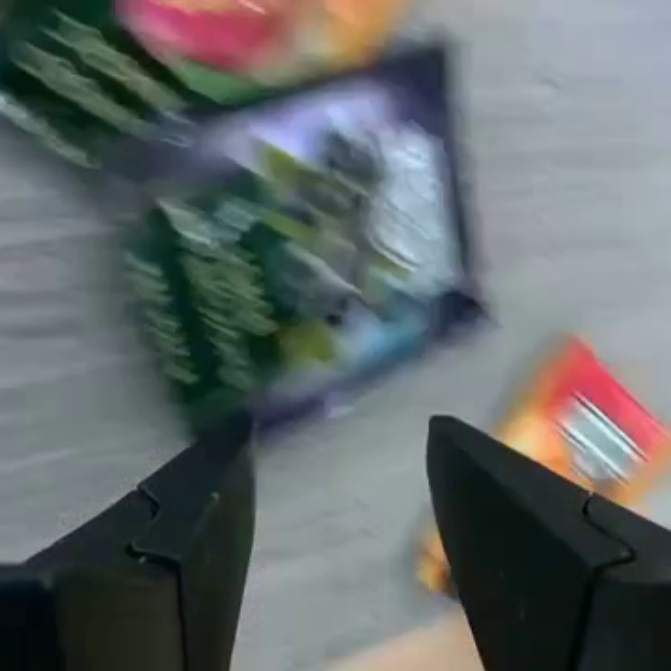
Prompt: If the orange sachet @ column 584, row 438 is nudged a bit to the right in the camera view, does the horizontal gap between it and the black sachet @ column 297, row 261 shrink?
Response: no

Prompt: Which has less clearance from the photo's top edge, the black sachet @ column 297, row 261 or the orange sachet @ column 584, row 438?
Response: the black sachet

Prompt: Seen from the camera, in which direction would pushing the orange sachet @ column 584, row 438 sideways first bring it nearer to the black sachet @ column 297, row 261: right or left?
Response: left

